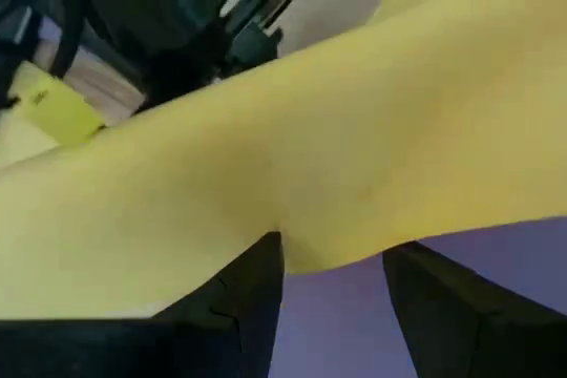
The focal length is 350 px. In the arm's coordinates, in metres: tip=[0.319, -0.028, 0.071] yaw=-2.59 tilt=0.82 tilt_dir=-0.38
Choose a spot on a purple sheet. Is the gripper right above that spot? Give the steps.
Purple sheet: pixel (559, 264)
Going straight down, the gripper lands at: (411, 262)
Error right in the image: about 0.062 m
Error up in the image: about -0.003 m
Image right, in the arm's axes = (cos(yaw), sin(yaw)) = (cos(-2.59), sin(-2.59)) = (-0.852, -0.524)
Image up, in the arm's axes = (-sin(yaw), cos(yaw)) = (0.524, -0.852)
Move = error right * image right + error up * image up = 0.062 * (-0.852, -0.524) + (-0.003) * (0.524, -0.852) = (-0.054, -0.030) m
New position = tip + move = (0.319, -0.028) + (-0.054, -0.030) = (0.265, -0.058) m
Length of the move = sqrt((-0.054)^2 + (-0.030)^2) = 0.062 m
Lined up (within 0.02 m)? 0.062 >= 0.02, so no
